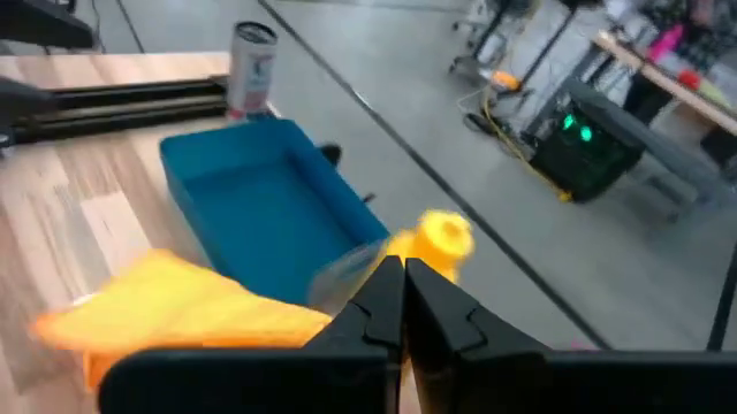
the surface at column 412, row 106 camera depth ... 2.800 m
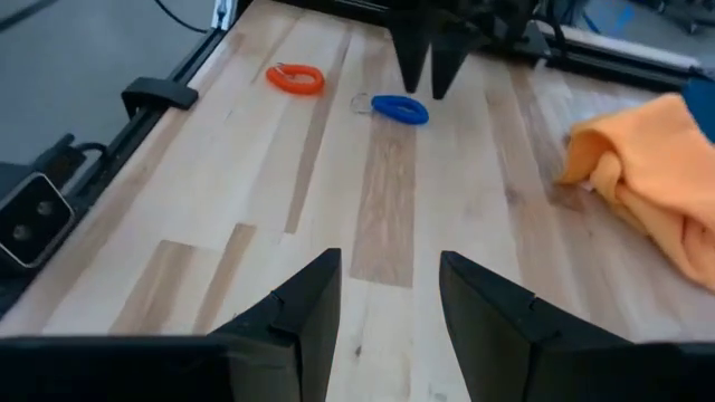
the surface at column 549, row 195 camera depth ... 0.349 m
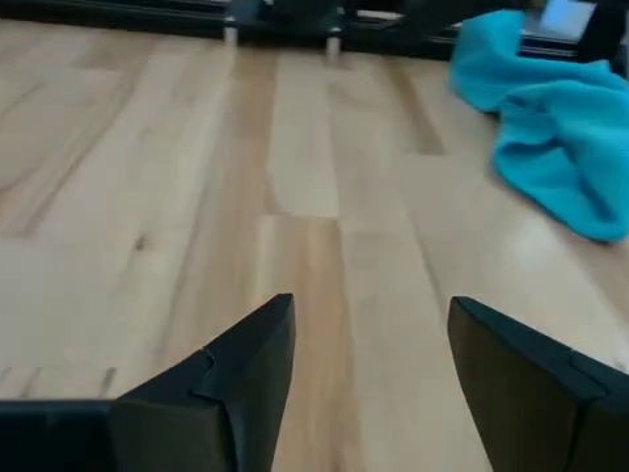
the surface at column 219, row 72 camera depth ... 0.399 m
